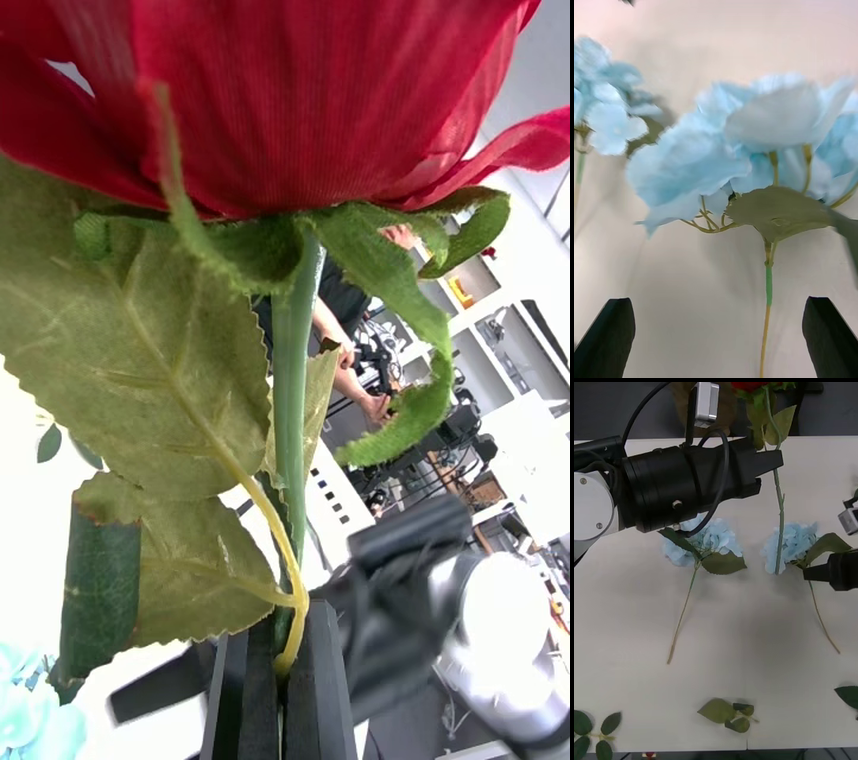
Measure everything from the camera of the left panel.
lens-to-spot at pixel (321, 534) distance = 32.8 in
sensor-to-spot at pixel (474, 438) distance = 41.1 in
shallower of the spot at pixel (329, 484) and the spot at pixel (165, 759) = the spot at pixel (165, 759)
